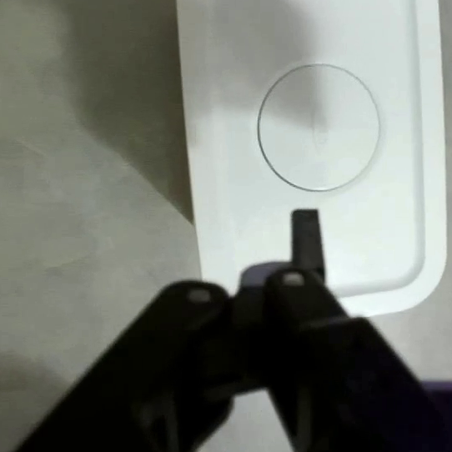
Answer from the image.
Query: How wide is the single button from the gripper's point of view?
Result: 4.9 cm
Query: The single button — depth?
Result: 24.1 cm
